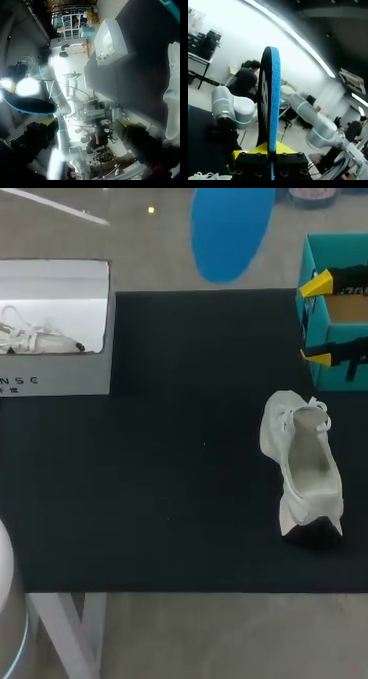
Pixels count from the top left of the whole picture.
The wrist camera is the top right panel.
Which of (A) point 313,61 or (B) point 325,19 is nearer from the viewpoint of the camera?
(B) point 325,19

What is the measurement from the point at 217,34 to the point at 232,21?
62.2 cm

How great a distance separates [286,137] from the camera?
2860 millimetres

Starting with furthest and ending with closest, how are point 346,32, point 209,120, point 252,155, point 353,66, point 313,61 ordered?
point 313,61
point 353,66
point 346,32
point 209,120
point 252,155

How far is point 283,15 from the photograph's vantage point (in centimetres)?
253.5

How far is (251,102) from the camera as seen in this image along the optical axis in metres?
0.528

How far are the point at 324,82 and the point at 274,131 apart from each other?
520.9 cm

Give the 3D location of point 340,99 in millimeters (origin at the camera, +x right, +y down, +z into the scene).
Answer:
(3626, 464, 5724)

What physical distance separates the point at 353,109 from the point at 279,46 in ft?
20.135

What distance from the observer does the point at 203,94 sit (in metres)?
2.272

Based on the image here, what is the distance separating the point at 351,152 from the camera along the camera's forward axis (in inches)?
25.20

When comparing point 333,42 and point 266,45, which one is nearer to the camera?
point 266,45

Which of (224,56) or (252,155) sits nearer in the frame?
(252,155)

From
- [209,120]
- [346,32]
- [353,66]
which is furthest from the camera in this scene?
[353,66]

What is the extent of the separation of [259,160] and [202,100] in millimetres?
2612

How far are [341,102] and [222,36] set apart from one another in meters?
6.613

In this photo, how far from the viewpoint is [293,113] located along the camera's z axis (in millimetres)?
3519

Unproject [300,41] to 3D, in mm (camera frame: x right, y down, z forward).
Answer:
(677, -1470, 3078)

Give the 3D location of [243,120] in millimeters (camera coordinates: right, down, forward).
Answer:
(-164, 142, 496)

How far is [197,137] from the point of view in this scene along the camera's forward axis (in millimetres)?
552

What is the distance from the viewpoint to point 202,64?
2505mm

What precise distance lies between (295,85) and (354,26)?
295.8 cm

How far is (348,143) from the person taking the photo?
2.307 feet
